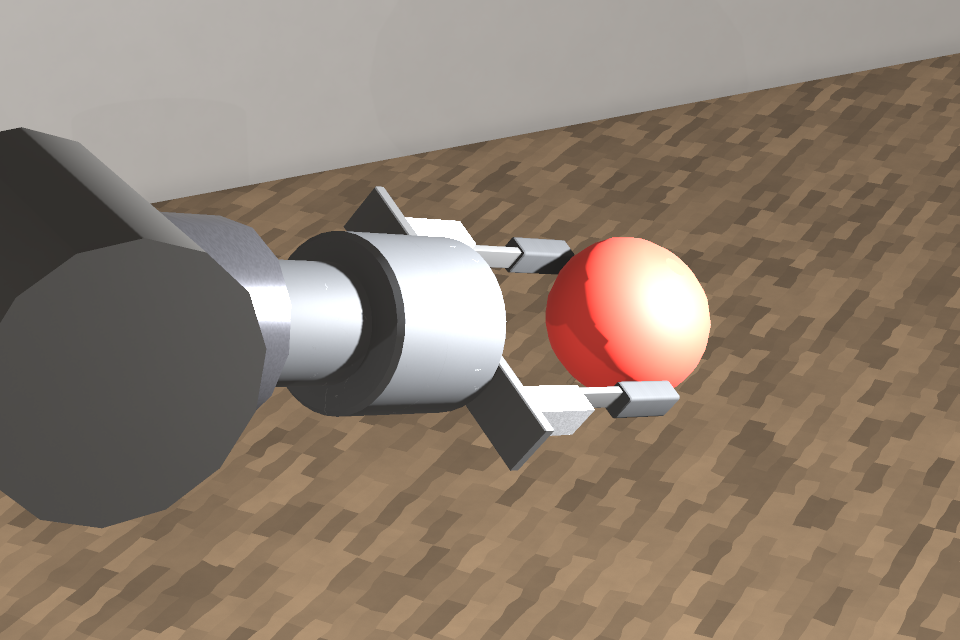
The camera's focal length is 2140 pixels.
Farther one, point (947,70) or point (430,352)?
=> Point (947,70)
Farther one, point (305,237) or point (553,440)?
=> Point (305,237)
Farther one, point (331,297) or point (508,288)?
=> Point (508,288)
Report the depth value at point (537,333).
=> 301 cm
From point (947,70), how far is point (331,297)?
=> 339 cm
